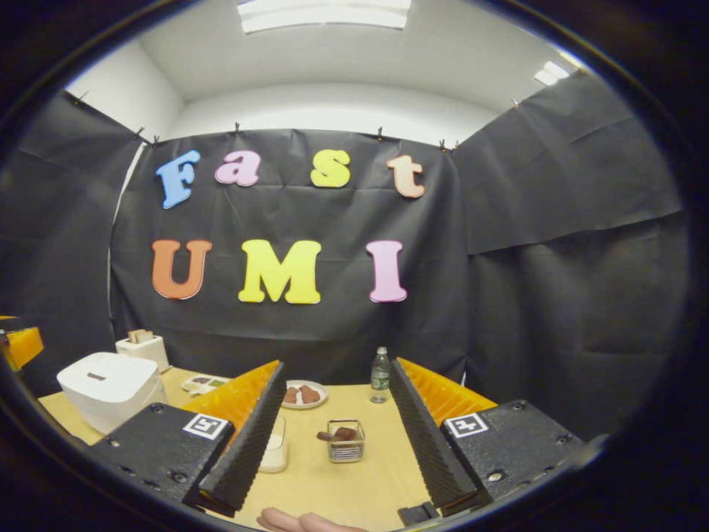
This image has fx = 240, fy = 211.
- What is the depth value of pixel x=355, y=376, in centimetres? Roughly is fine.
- 93 cm
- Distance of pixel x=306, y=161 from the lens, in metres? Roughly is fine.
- 1.04 m
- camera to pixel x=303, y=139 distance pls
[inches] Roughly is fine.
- 41 in
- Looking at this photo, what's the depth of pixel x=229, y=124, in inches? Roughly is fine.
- 40 in
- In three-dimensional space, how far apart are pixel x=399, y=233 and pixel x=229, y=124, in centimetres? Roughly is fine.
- 123 cm
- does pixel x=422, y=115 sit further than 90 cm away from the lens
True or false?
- true
